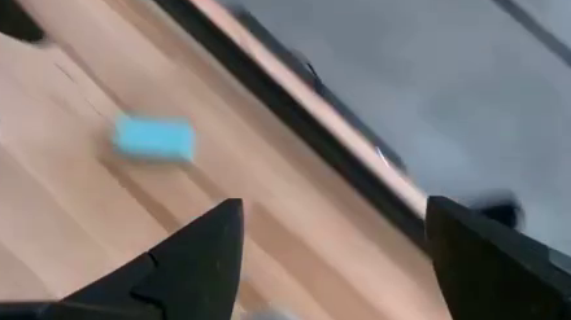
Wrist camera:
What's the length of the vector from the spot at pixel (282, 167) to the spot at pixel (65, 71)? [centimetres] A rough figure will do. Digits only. 22
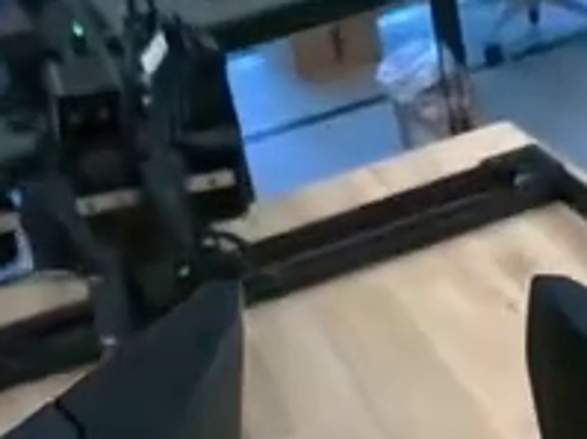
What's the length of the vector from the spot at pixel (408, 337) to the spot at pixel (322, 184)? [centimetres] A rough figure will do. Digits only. 28
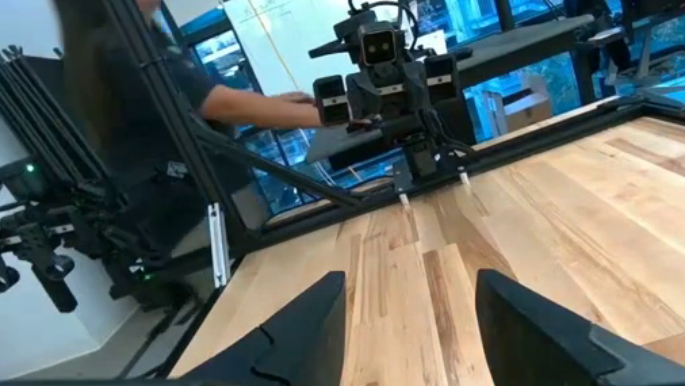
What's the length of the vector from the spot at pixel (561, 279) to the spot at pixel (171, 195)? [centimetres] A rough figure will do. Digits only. 85
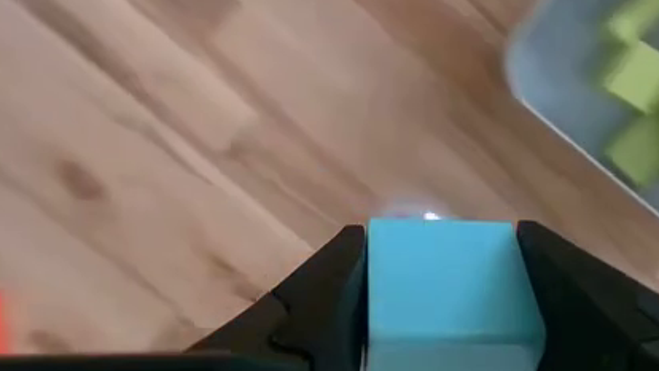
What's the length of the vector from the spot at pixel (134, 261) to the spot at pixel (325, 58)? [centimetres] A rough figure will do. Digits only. 18
